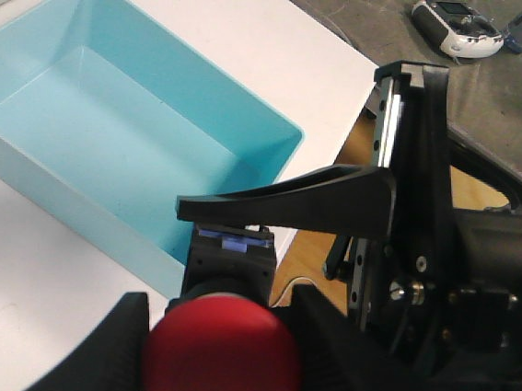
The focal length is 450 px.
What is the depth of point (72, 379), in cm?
7.6
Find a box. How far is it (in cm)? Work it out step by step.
Position in the image: (81, 103)
Edges: (43, 207), (171, 35)
Apparent size = √((171 − 43)² + (207 − 35)²) = 214 px
True size ≈ 24.7 cm
Distance from the camera = focal length × true size / apparent size = 450 × 24.7 / 214 = 51.9 cm
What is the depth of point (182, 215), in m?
0.165
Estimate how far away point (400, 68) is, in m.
0.161
